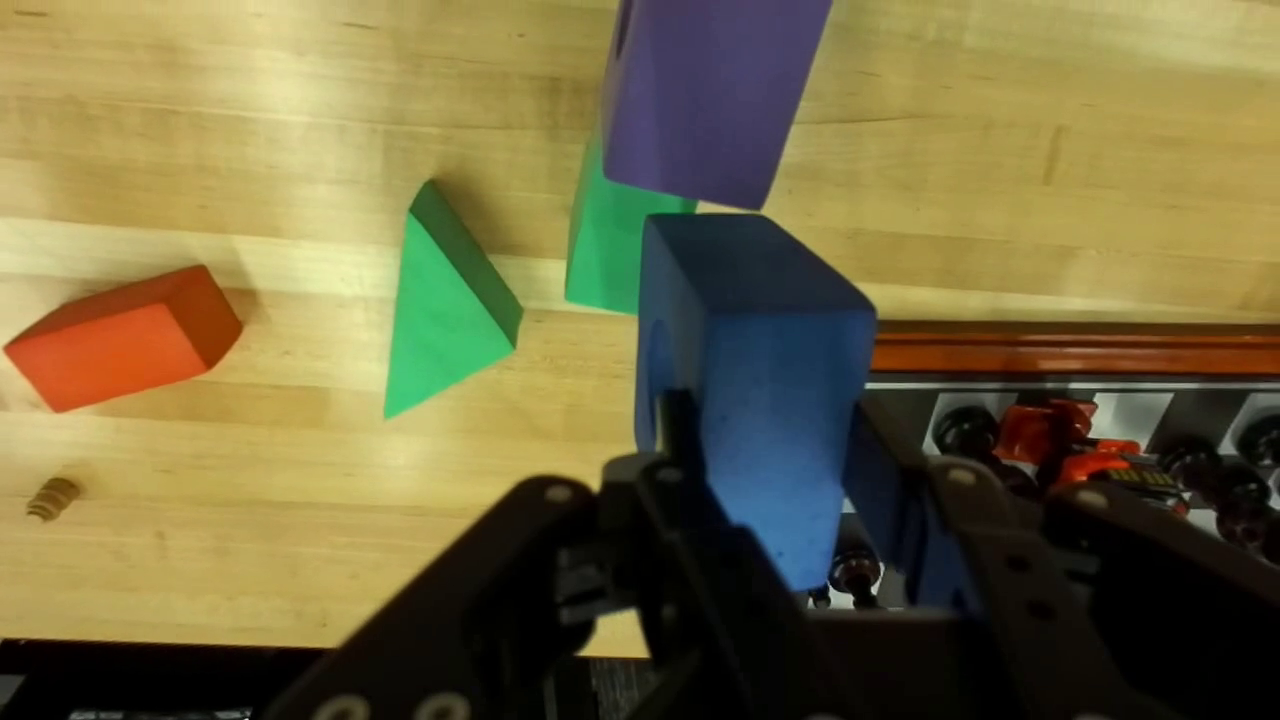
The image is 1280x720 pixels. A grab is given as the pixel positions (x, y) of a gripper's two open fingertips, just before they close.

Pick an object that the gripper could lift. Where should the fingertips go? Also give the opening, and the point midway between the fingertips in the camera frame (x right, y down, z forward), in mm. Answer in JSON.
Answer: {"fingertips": [[384, 284], [545, 317]], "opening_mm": 72, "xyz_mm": [-78, -27, 330]}

